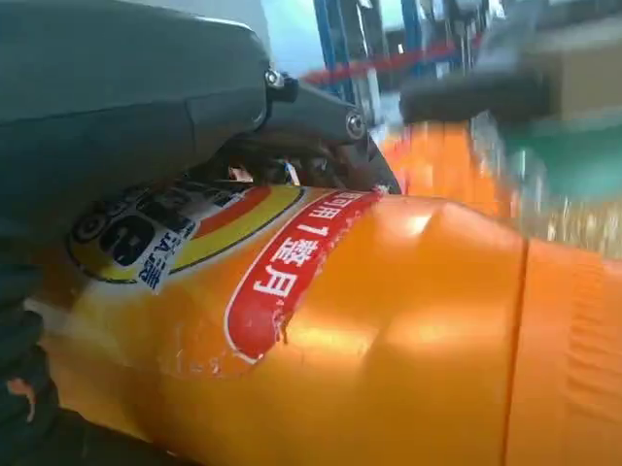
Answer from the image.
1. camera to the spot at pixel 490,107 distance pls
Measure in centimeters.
68.2 cm
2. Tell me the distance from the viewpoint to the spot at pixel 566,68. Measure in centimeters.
63.5 cm
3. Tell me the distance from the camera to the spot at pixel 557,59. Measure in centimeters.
63.7 cm
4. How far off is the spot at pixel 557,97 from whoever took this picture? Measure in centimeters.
65.9 cm
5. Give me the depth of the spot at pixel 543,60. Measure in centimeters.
67.0 cm
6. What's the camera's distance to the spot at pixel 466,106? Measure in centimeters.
68.9 cm
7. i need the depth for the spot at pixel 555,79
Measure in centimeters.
65.2 cm
